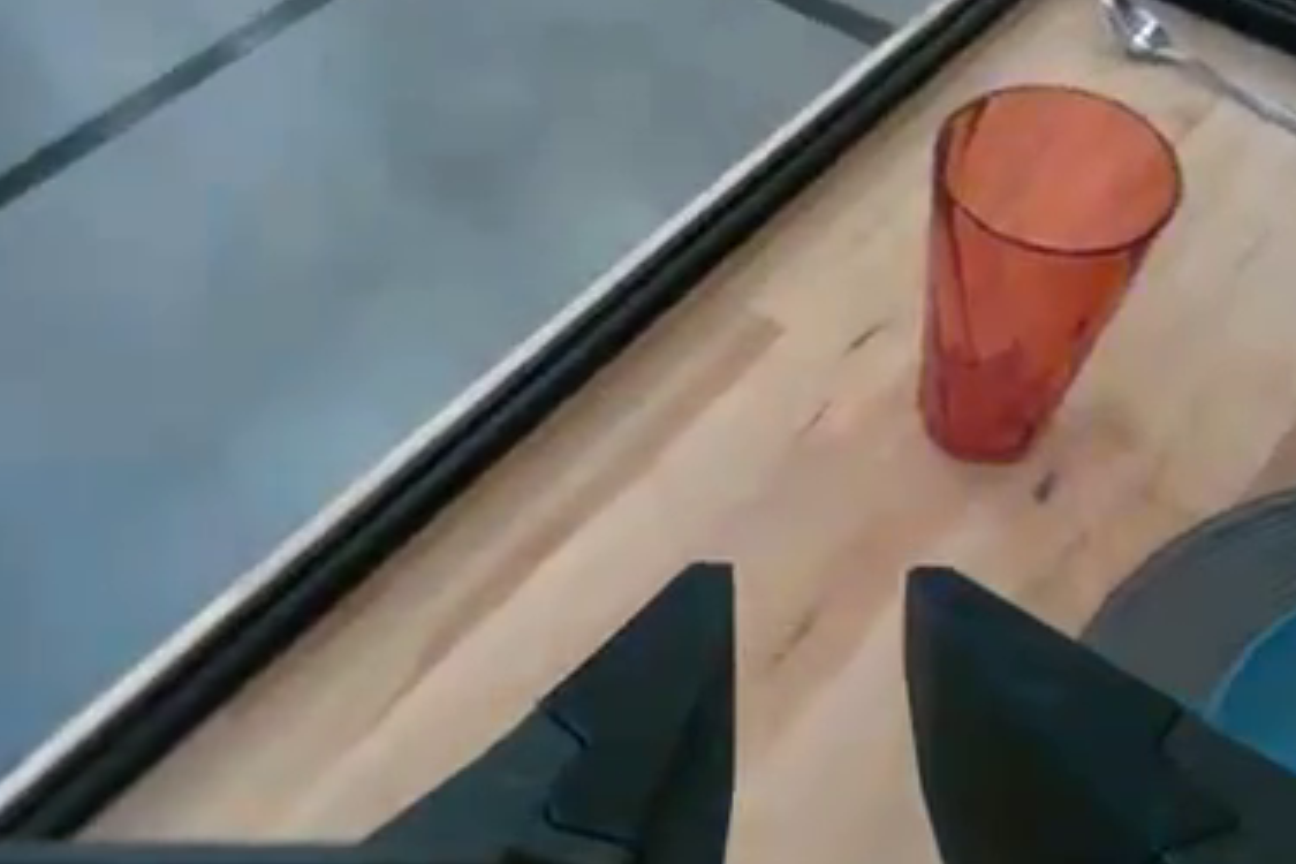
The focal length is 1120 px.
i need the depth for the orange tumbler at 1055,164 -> 46.0 cm
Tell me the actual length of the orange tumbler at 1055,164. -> 14.7 cm
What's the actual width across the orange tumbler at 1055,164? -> 7.8 cm
